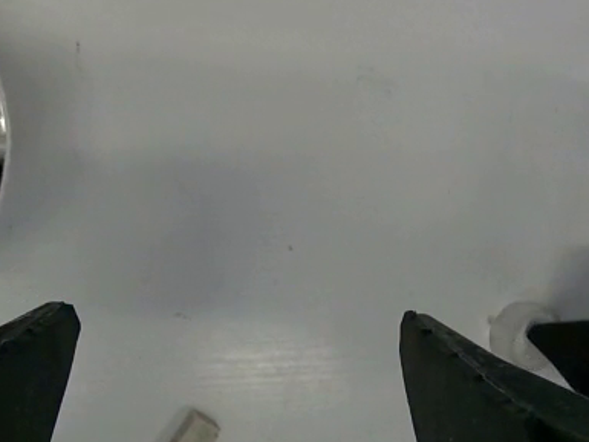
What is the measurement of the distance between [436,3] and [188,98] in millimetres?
168

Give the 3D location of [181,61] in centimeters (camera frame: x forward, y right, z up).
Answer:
(32.3, -6.1, 8.5)

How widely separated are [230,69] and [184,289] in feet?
0.42

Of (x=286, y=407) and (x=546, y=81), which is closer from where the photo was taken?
(x=286, y=407)

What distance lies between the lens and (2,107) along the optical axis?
0.24 m

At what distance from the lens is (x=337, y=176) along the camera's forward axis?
373mm

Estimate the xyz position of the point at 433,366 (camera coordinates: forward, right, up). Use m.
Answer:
(0.120, 0.028, -0.029)

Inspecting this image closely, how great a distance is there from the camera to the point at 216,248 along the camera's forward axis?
0.35 meters

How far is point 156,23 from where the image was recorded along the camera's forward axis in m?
0.31

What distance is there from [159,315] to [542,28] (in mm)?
314

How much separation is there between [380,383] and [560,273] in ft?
0.55

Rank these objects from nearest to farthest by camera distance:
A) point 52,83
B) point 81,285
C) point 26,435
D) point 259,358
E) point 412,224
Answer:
point 26,435 < point 52,83 < point 81,285 < point 259,358 < point 412,224

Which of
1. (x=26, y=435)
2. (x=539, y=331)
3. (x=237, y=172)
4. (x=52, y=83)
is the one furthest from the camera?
(x=539, y=331)

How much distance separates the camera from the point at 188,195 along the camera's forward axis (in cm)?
33.6

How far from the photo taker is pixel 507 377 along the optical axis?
9.9 centimetres

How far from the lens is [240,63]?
336 mm

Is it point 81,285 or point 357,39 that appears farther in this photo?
point 357,39

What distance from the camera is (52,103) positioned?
0.981ft

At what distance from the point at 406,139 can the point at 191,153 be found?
0.457 feet

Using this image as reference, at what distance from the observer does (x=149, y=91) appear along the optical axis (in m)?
0.32

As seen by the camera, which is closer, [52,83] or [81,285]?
[52,83]

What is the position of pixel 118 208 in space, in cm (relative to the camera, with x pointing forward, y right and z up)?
(32.1, -9.5, 0.7)

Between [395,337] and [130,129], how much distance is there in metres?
0.22
